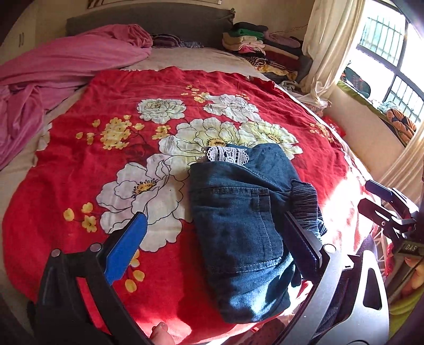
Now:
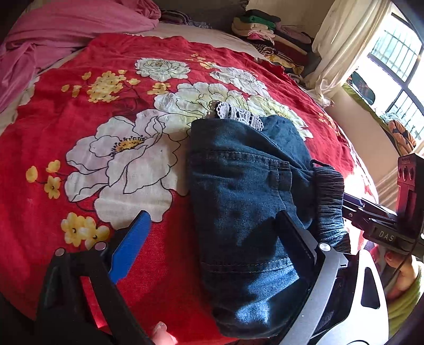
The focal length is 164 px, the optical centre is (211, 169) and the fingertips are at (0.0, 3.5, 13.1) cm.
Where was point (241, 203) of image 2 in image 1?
[228, 225]
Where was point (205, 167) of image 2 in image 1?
[202, 202]
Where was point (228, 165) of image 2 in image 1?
[219, 198]
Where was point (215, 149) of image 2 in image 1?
[208, 187]
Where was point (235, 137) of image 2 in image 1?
[224, 174]
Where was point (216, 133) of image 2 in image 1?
[208, 174]
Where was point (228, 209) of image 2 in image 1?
[219, 230]
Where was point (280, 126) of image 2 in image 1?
[266, 153]
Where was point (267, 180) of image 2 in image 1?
[250, 205]
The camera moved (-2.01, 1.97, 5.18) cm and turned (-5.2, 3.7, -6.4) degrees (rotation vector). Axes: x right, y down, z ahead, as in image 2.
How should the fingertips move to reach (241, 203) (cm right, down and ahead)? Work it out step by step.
Same point in image 1: (228, 225)
Lens distortion: small
With the camera's turn undone = (228, 225) rotated by (5.2, -3.7, 6.4) degrees = (212, 210)
Shift in x = 212 - 241 = -29 px
Pixels from centre = 212 - 211 = 1 px
Depth = (focal length * move right - pixels from centre * move ahead) / shift = (164 * (-2.01) - 1 * 5.18) / (-29) = (-329.64 - 5.18) / (-29) = -334.82 / (-29) = 11.5 cm
Right of the camera = (x - centre x) * depth / focal length = (241 - 211) * 11.5 / 164 = 2.1 cm
Down from the camera = (y - centre y) * depth / focal length = (203 - 169) * 11.5 / 164 = 2.4 cm
Offset = (right, down, depth) - fingertips = (2.1, 2.4, 11.5) - (0.0, 3.5, 13.1) = (2.1, -1.1, -1.6) cm
If I closed now, would that point be between the fingertips? maybe
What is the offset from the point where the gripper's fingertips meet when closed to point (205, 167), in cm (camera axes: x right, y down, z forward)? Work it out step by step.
Same point in image 1: (202, 202)
Lens distortion: small
With the camera's turn undone = (202, 202) rotated by (5.2, -3.7, 6.4) degrees = (189, 185)
Shift in y = 185 - 167 = 18 px
Pixels from centre = 185 - 169 = 16 px
Depth = (focal length * move down - pixels from centre * move ahead) / shift = (164 * 1.97 - 16 * 5.18) / 18 = (323.08 - 82.88) / 18 = 240.2 / 18 = 13.3 cm
Right of the camera = (x - centre x) * depth / focal length = (205 - 211) * 13.3 / 164 = -0.5 cm
Down from the camera = (y - centre y) * depth / focal length = (167 - 169) * 13.3 / 164 = -0.2 cm
Offset = (right, down, depth) - fingertips = (-0.5, -0.2, 13.3) - (0.0, 3.5, 13.1) = (-0.5, -3.7, 0.2) cm
If I closed now, would that point be between the fingertips? no
